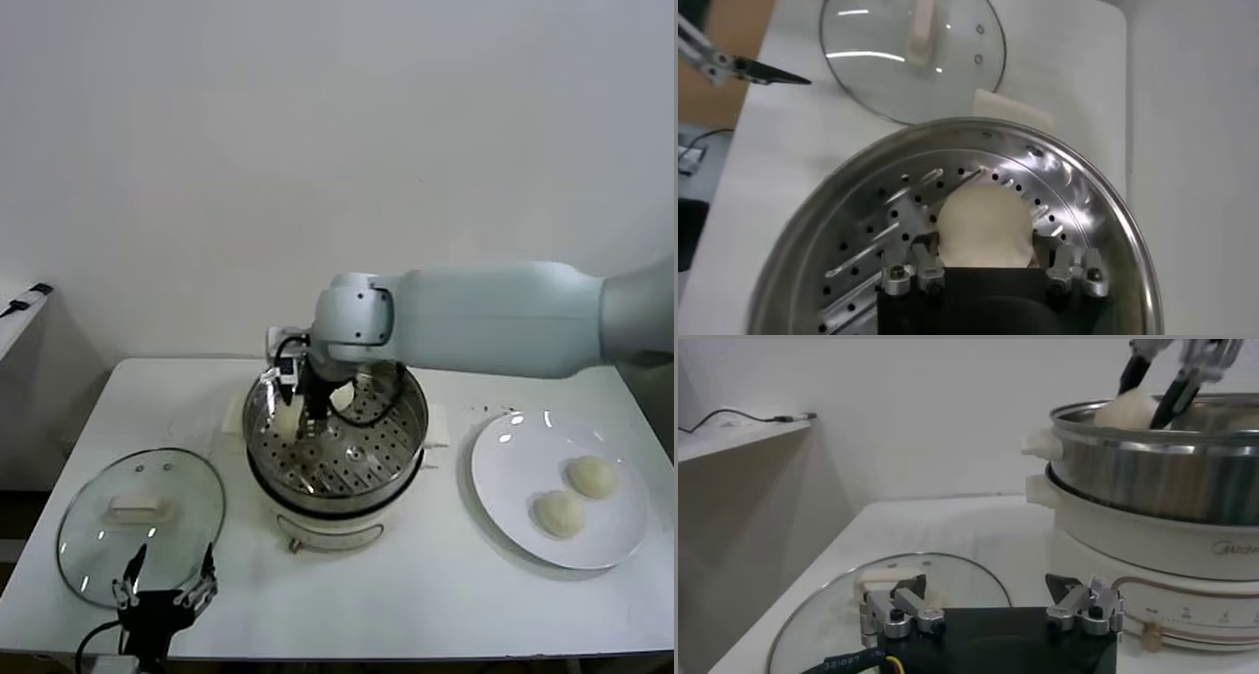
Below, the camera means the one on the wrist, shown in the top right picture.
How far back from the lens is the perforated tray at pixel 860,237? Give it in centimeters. 25.4 cm.
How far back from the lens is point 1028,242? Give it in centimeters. 23.3 cm.
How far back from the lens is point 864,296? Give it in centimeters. 25.0 cm.
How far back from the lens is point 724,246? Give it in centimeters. 34.8 cm.
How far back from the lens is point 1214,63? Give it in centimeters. 41.3 cm.
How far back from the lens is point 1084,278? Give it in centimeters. 15.3 cm.
